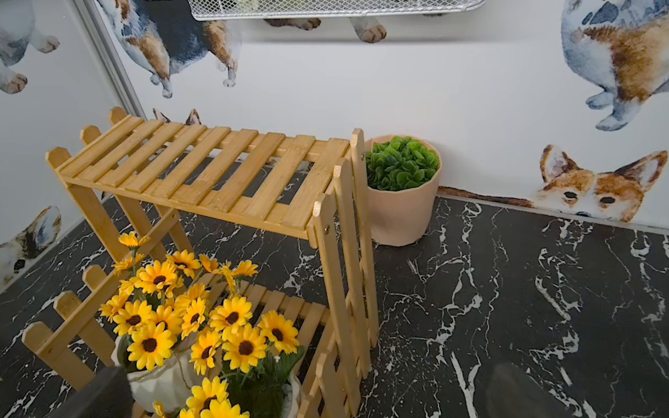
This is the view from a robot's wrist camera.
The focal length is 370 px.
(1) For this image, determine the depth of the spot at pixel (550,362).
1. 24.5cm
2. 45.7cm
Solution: 2. 45.7cm
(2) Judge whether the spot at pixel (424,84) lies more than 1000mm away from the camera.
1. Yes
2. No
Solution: 2. No
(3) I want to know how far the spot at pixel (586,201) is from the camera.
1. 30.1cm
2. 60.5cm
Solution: 2. 60.5cm
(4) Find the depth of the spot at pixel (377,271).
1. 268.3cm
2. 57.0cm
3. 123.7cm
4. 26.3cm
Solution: 2. 57.0cm
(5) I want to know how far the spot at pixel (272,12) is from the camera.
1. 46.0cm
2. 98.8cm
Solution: 1. 46.0cm
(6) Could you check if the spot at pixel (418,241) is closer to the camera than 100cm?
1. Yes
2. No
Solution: 1. Yes
